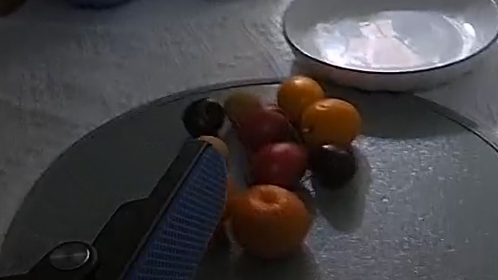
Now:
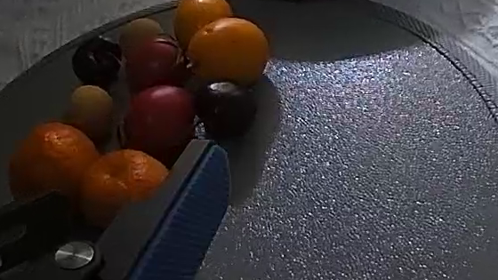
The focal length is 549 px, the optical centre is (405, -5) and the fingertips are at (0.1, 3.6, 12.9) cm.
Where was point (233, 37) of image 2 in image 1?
[340, 113]
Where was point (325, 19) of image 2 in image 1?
[390, 108]
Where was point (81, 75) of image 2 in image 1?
[190, 127]
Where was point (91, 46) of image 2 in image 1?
[201, 106]
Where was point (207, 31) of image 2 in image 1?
[320, 106]
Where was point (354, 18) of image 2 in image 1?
[413, 109]
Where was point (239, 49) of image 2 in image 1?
[344, 122]
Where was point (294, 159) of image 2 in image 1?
[383, 205]
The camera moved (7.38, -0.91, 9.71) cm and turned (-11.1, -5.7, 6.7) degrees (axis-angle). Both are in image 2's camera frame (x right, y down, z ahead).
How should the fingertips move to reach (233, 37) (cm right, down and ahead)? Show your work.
Same point in image 1: (340, 113)
Lens distortion: small
With the camera's turn undone = (340, 113) rotated by (11.1, 5.7, -6.7) degrees = (403, 8)
Shift in x = 403 − 233 = 170 px
Pixels from centre = 403 − 405 = -2 px
Depth = (focal length × move right − pixels from centre × move ahead) ÷ shift = (549 × 7.38 − (-2) × 9.71) ÷ 170 = (4051.62 − (-19.42)) ÷ 170 = 4071.04 ÷ 170 = 23.9 cm
Right of the camera ≈ -7.8 cm
Down from the camera ≈ 1.9 cm
From the fingertips = (right, down, depth) − fingertips = (-7.8, 1.9, 23.9) − (0.1, 3.6, 12.9) = (-7.9, -1.7, 11.0) cm
Between the fingers? no
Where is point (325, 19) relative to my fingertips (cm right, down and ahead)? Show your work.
Same point in image 1: (390, 108)
Lens distortion: small
With the camera's turn undone = (390, 108) rotated by (11.1, 5.7, -6.7) degrees = (451, -2)
Shift in x = 451 − 325 = 126 px
Pixels from centre = 451 − 405 = 46 px
Depth = (focal length × move right − pixels from centre × move ahead) ÷ shift = (549 × 7.38 − 46 × 9.71) ÷ 126 = (4051.62 − 446.66) ÷ 126 = 3604.96 ÷ 126 = 28.6 cm
Right of the camera = (x − centre x) × depth ÷ focal length = (325 − 405) × 28.6 ÷ 549 = -4.2 cm
Down from the camera = (y − centre y) × depth ÷ focal length = (19 − (-5)) × 28.6 ÷ 549 = 1.3 cm
From the fingertips = (right, down, depth) − fingertips = (-4.2, 1.3, 28.6) − (0.1, 3.6, 12.9) = (-4.3, -2.3, 15.7) cm
Between the fingers? no
